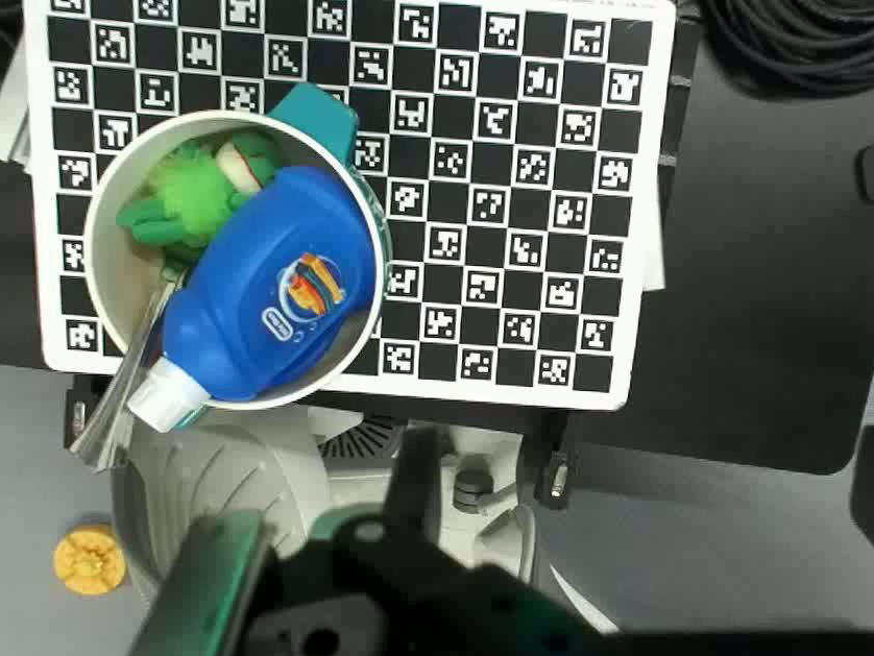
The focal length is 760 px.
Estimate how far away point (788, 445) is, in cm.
49.2
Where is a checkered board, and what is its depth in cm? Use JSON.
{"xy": [504, 92], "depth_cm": 39.7}
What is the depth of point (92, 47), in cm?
38.7
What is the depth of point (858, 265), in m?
0.47
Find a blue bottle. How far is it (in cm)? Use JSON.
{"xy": [282, 280], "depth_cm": 33.7}
